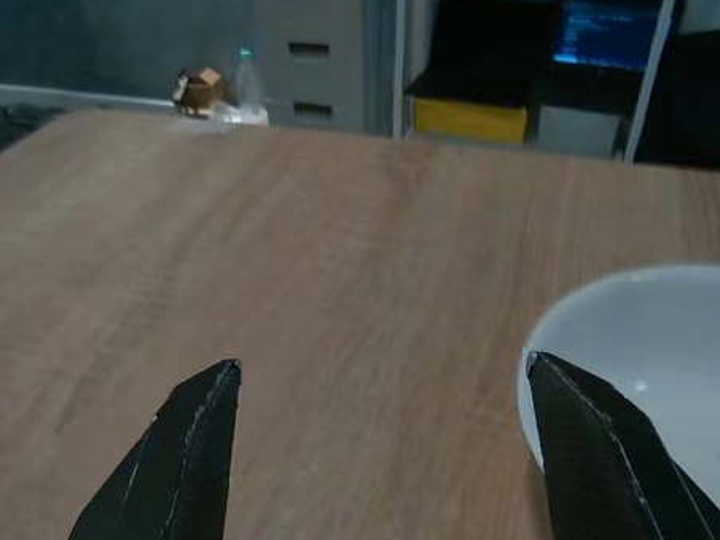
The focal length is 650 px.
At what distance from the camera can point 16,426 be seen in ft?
0.860

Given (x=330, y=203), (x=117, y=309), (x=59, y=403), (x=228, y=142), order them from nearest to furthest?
(x=59, y=403), (x=117, y=309), (x=330, y=203), (x=228, y=142)

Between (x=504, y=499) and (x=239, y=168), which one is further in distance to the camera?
(x=239, y=168)

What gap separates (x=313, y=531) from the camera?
0.718ft

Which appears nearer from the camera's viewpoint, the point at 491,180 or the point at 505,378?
the point at 505,378

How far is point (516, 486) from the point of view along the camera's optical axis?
0.231 m

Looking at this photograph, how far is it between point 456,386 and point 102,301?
7.27 inches

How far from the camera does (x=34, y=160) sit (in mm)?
467

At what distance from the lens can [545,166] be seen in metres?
0.417

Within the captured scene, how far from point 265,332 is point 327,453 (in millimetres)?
79

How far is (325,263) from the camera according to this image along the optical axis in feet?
1.142

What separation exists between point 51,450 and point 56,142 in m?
0.315

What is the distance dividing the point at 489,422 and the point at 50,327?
0.705 feet

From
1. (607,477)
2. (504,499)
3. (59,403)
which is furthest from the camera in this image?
(59,403)

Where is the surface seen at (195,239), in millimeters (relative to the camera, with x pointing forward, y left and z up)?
(373, 95, 18)

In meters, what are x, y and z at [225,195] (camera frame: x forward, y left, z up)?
(0.414, 0.086, 0.048)

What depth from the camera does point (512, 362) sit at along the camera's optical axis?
0.927 ft

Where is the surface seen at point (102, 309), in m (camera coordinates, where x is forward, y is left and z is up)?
(0.323, 0.131, -0.020)

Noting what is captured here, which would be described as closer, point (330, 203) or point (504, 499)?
point (504, 499)

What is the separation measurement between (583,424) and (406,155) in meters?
0.367

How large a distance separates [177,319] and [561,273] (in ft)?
0.632

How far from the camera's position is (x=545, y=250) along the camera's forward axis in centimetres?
34.7

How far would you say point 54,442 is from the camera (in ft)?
0.834
